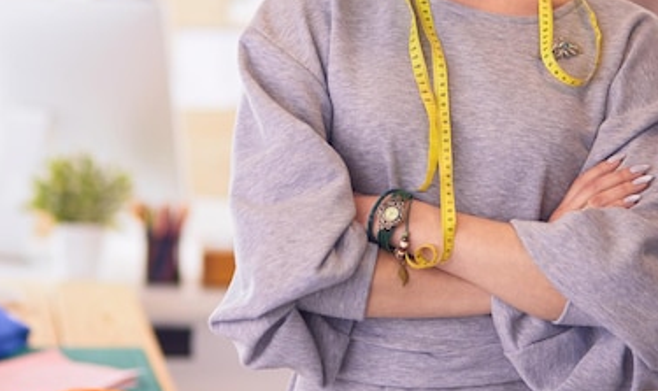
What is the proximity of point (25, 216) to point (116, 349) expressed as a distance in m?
0.94

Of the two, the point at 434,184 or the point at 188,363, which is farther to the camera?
the point at 188,363

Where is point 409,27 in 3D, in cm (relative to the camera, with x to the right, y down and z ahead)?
(8, -16, 150)

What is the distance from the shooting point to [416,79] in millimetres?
1472

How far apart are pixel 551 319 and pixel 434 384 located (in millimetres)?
120

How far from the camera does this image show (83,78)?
10.5ft

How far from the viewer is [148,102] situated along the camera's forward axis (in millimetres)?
3222

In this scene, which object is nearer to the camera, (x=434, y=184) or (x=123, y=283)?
(x=434, y=184)

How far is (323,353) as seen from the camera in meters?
1.45

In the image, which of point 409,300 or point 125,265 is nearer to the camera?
point 409,300

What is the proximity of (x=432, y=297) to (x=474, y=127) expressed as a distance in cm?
16

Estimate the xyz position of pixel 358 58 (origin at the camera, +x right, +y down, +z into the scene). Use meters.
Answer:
(0.03, -0.13, 1.50)

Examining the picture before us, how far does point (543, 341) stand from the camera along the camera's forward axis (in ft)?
4.77

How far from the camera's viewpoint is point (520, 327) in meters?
1.47

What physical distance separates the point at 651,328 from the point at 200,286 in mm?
1814

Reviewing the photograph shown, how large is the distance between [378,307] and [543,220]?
0.18 meters

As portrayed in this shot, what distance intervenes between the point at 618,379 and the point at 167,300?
1.73 metres

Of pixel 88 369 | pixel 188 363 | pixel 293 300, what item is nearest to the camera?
pixel 293 300

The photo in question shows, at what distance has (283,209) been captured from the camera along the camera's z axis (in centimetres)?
145

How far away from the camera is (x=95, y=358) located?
95.5 inches

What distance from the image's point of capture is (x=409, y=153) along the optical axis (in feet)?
4.82

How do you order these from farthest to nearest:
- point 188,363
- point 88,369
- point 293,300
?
point 188,363 → point 88,369 → point 293,300

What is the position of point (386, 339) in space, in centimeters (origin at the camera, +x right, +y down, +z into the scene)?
(5, 13, 147)
